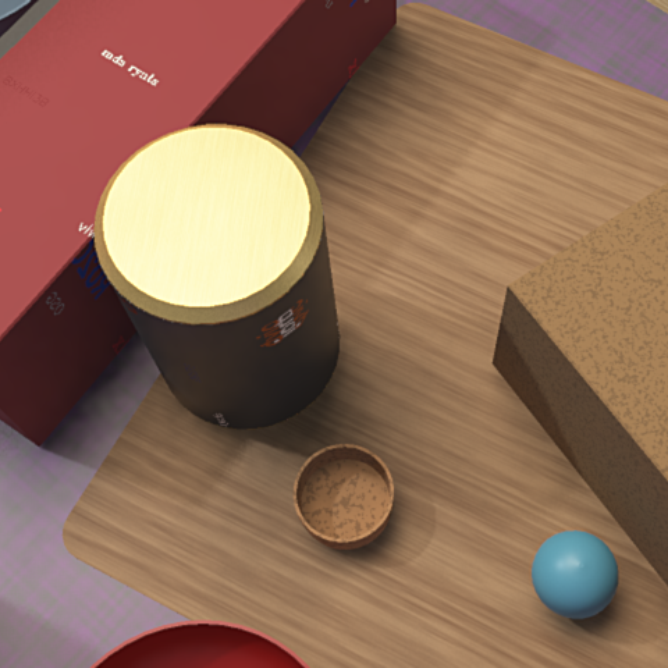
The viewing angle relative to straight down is 24 deg.
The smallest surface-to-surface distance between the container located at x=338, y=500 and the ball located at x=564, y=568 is 5.6 cm.
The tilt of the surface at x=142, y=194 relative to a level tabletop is 0 deg.
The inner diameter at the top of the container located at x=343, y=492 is 3.5 cm.
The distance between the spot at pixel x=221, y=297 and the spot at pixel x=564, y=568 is 15.4 cm.
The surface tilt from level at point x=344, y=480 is 0 deg.
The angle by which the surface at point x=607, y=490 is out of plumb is 0 deg.
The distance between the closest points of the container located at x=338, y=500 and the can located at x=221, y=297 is 2.2 cm.
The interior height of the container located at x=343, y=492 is 1.4 cm.
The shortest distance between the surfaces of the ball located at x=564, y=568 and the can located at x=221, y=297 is 10.6 cm.
